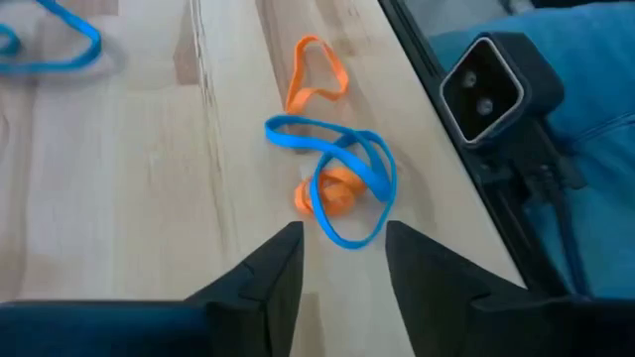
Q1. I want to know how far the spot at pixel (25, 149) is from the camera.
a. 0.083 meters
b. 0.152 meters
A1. b

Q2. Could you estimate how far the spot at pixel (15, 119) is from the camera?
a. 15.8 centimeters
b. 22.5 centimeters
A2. a

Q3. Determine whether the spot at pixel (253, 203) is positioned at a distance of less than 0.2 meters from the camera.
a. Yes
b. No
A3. a

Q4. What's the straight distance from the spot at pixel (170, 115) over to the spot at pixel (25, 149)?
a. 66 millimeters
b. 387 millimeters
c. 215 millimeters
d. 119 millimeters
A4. a

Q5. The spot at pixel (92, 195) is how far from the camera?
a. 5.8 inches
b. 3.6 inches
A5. a

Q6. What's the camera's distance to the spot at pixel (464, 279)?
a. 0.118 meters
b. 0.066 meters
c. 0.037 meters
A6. b

